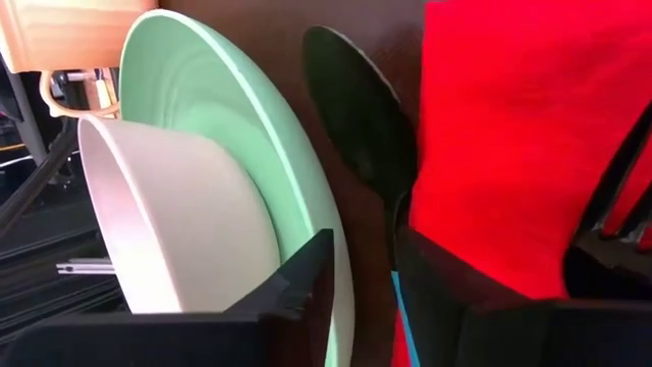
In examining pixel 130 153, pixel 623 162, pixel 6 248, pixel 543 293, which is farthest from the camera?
pixel 6 248

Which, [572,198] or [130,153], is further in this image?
[130,153]

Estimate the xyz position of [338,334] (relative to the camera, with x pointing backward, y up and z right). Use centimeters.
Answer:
(-12.7, -5.8, 0.3)

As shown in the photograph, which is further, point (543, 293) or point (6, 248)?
point (6, 248)

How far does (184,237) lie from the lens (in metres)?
0.139

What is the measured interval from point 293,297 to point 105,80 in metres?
0.485

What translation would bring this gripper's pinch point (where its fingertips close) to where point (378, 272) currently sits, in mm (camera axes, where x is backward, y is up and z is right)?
(-44, -22, 11)

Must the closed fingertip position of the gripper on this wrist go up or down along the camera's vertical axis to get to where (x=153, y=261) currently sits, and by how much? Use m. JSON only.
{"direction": "down", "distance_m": 0.041}

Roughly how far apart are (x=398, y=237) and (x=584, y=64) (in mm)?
63

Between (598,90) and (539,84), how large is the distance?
13 mm

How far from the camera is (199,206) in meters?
0.152

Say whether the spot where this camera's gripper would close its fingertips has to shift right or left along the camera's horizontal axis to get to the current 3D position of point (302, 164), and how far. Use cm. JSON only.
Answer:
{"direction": "left", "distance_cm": 2.2}

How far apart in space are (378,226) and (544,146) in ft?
0.239

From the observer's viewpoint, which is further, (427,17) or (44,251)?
(44,251)

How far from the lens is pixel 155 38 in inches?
7.64

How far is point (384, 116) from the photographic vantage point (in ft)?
0.387

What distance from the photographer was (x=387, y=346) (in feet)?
0.532

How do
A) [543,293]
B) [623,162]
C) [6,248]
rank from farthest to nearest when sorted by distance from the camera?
[6,248]
[543,293]
[623,162]

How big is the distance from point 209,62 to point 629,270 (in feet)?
0.660

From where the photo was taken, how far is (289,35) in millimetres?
152

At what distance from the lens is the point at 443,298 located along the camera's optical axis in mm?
67

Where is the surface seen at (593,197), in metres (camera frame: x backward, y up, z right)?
(-0.086, -0.003, 0.068)

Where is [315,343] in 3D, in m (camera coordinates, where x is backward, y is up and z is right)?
(-0.066, -0.031, -0.003)

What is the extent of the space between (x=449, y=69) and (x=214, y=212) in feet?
0.389

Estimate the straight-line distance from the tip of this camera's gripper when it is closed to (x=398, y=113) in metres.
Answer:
0.047

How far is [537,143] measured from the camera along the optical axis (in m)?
0.092

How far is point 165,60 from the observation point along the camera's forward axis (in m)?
0.209
